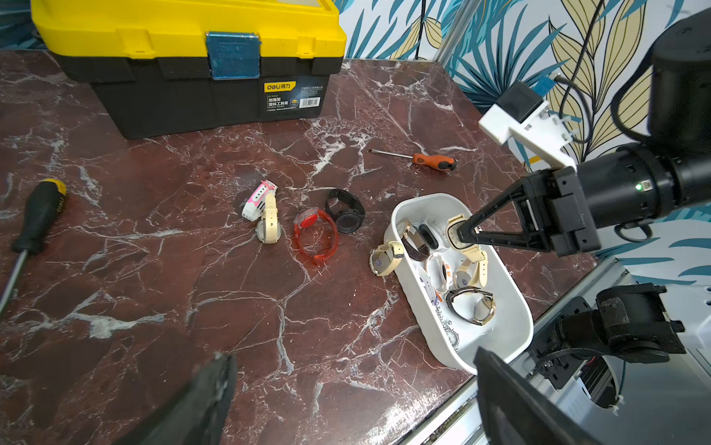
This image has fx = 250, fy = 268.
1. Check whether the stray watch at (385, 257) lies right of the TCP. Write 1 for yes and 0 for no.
1
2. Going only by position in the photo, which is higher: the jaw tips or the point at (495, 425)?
the jaw tips
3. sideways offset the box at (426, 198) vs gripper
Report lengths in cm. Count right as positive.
12.1
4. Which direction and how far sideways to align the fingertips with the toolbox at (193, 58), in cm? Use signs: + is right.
-20.5
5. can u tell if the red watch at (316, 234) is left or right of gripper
left
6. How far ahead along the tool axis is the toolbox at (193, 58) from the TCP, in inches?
12.0
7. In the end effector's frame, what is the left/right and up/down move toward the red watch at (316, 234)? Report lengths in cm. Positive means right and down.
-6.1, 10.8
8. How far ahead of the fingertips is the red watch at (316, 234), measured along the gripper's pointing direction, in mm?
283
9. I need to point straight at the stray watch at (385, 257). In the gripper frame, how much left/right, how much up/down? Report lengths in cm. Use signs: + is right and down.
4.6, 12.7
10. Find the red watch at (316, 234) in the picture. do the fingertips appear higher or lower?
lower
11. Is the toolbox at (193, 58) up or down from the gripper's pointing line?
up
